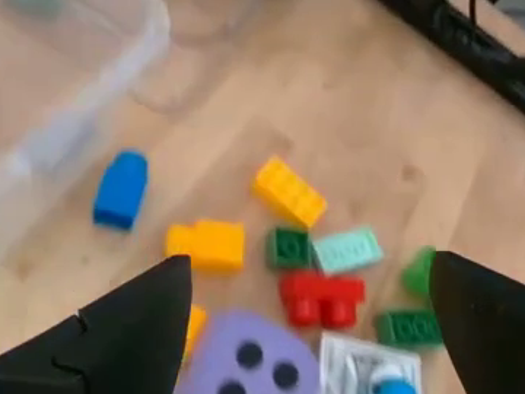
Prompt: Which of the purple die @ (242, 384) or the bricks sits with a smaller gap to the image's upper border?
Response: the bricks

Prompt: If the photo were a map with north at the top, would the purple die @ (242, 384) be north of the bricks?
Response: no

